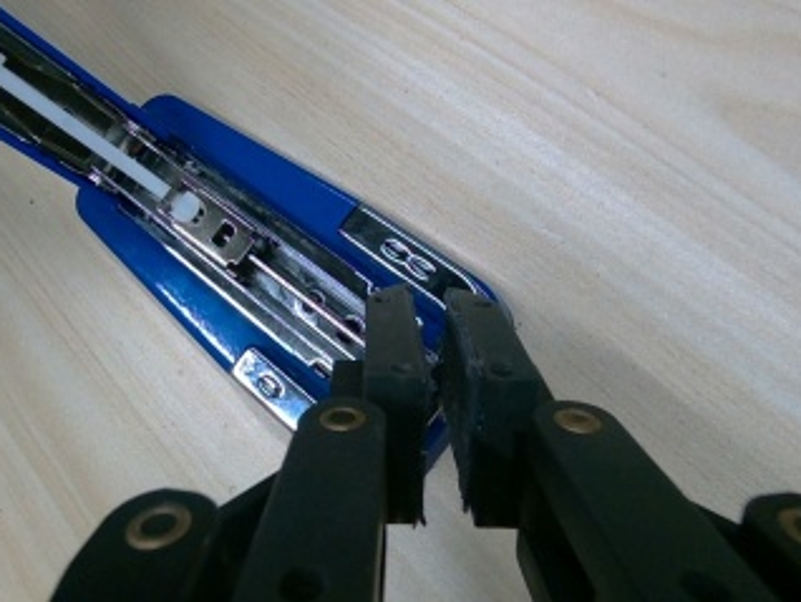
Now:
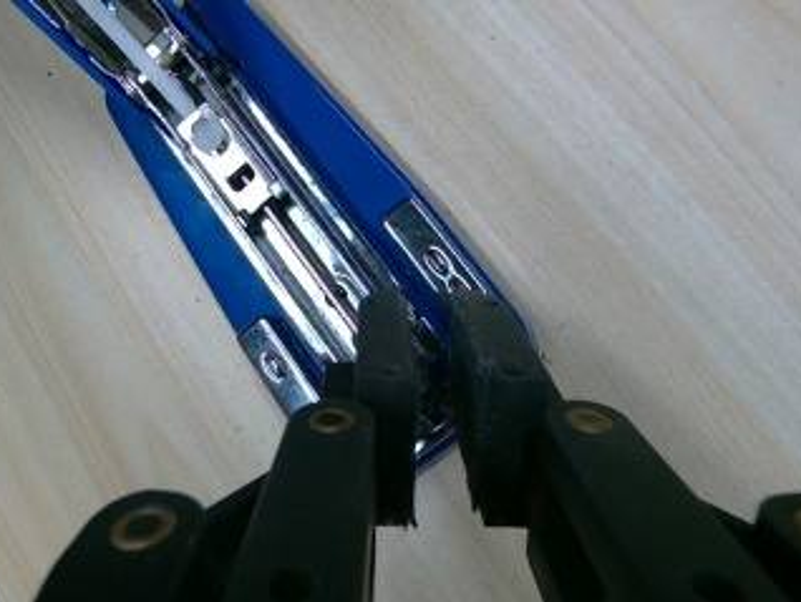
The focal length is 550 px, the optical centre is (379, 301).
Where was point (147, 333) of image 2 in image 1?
[136, 413]
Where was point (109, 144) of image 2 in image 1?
[87, 250]
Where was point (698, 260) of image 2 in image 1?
[632, 238]
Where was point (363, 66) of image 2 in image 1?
[300, 137]
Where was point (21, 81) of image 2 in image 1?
[8, 213]
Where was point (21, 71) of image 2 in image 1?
[7, 204]
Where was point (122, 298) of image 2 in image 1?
[110, 385]
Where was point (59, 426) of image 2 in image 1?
[62, 523]
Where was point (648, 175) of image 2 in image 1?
[567, 173]
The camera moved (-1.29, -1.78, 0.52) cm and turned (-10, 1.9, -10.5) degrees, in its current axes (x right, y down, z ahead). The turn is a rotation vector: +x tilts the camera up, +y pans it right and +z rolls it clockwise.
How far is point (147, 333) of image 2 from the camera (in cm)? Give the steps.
Match in image 1: (136, 413)
Lens distortion: small
Without the rotation = (136, 413) rotated by (10, -1.9, 10.5) degrees = (110, 269)
Parallax in y = 269 − 333 = -64 px
Pixels from centre = 269 − 301 = -32 px
Depth = (focal length × move down − pixels from centre × move ahead) / parallax = (550 × (-1.78) − (-32) × 0.52) / (-64) = (-979 − (-16.64)) / (-64) = -962.36 / (-64) = 15.0 cm
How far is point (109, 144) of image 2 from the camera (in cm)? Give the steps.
Match in image 1: (87, 250)
Lens distortion: small
Without the rotation = (87, 250) rotated by (10, -1.9, 10.5) degrees = (75, 91)
Parallax in y = 91 − 144 = -53 px
Pixels from centre = 91 − 301 = -210 px
Depth = (focal length × move down − pixels from centre × move ahead) / parallax = (550 × (-1.78) − (-210) × 0.52) / (-53) = (-979 − (-109.2)) / (-53) = -869.8 / (-53) = 16.4 cm
